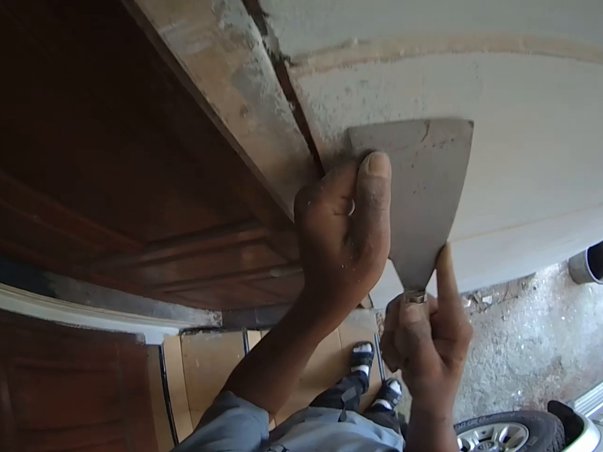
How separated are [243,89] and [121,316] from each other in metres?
1.103

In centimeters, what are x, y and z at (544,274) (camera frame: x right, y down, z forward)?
(158.5, 31.6, 136.5)

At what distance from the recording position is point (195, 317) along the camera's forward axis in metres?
1.324

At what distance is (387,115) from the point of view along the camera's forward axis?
137 millimetres

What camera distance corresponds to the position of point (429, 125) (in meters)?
0.140

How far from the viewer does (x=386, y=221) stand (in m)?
0.151

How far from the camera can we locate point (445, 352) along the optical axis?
0.178 metres

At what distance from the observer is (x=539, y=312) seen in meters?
1.273

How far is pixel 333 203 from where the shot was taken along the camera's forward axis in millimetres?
158

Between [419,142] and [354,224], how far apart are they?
0.060m

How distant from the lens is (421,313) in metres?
0.182

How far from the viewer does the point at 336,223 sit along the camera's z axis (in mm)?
158

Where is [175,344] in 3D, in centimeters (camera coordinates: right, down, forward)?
(-66.4, 60.9, 130.0)

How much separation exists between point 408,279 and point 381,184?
0.266 ft

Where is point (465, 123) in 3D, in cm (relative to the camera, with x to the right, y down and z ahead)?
(9.1, -5.9, 13.6)
